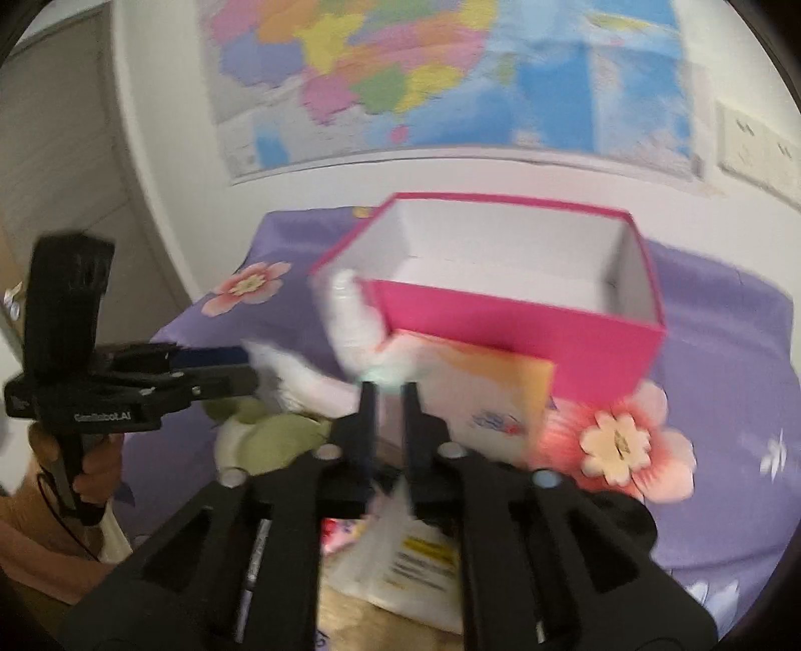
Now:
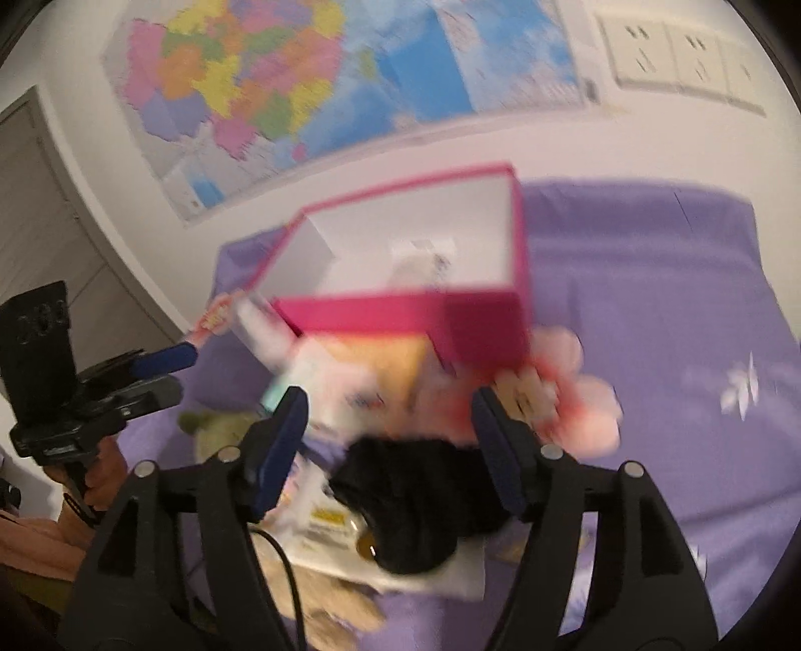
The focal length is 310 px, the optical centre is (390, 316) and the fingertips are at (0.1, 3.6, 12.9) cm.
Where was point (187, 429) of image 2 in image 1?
[218, 418]
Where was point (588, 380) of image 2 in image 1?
[673, 432]
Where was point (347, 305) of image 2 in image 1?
[464, 305]
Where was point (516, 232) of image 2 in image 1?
[648, 276]
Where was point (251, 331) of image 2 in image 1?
[337, 312]
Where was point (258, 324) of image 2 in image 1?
[348, 305]
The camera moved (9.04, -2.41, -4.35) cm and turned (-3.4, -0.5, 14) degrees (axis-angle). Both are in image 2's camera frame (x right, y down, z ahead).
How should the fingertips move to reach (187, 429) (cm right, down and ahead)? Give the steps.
Same point in image 1: (218, 418)
Lens distortion: too large to triangulate
Estimated depth: about 25.3 cm
Right of the camera: about -20.8 cm
Down from the camera: about 11.7 cm
Offset = (right, down, depth) - fingertips = (-20.8, 11.7, 25.3) - (0.1, 3.6, 12.9) = (-20.9, 8.1, 12.4) cm
Between the fingers? no
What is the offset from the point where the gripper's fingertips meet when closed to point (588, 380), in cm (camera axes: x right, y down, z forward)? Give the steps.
Same point in image 1: (673, 432)
Lens distortion: too large to triangulate
Estimated depth: about 20.1 cm
Right of the camera: about 15.4 cm
Down from the camera: about 5.1 cm
Offset = (right, down, depth) - fingertips = (15.4, 5.1, 20.1) - (0.1, 3.6, 12.9) = (15.3, 1.5, 7.2) cm
Between the fingers? no
